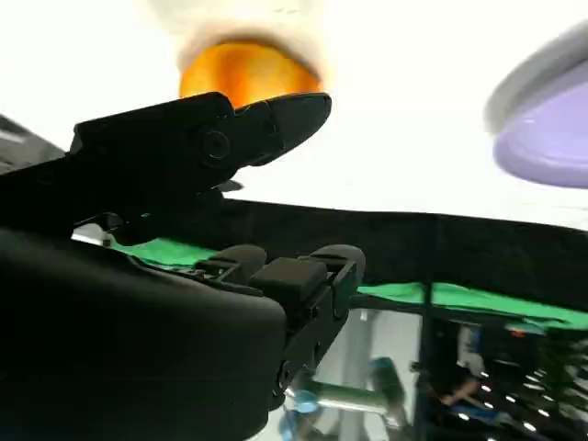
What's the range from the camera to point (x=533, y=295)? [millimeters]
818 mm
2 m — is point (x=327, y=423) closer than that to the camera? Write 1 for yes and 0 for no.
1
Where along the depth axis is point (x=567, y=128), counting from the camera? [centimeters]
26.5 cm
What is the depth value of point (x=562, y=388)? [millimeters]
3794 mm
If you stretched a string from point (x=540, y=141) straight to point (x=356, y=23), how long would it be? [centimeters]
18.9 cm
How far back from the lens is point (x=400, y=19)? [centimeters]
19.5 cm
